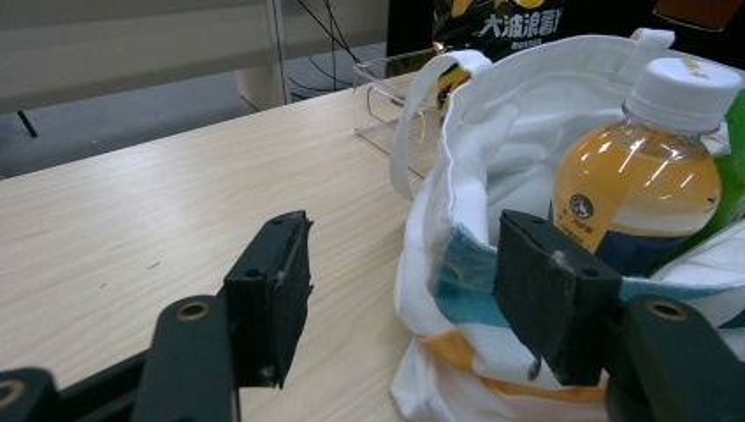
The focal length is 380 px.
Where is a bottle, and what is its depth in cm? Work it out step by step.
Pixel: (636, 187)
Edges: (616, 122), (712, 212)
Span in the image = √((712 - 616)² + (212 - 122)²) = 132 px
Real span ≈ 5.1 cm
Depth = focal length × real span / span in the image = 380 × 5.1 / 132 = 14.7 cm
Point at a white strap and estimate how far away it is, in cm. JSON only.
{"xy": [470, 58], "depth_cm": 21.4}
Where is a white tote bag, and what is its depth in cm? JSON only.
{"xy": [538, 97], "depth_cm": 31.0}
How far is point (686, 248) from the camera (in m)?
0.164
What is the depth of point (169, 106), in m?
2.008
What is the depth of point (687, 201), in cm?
14.8
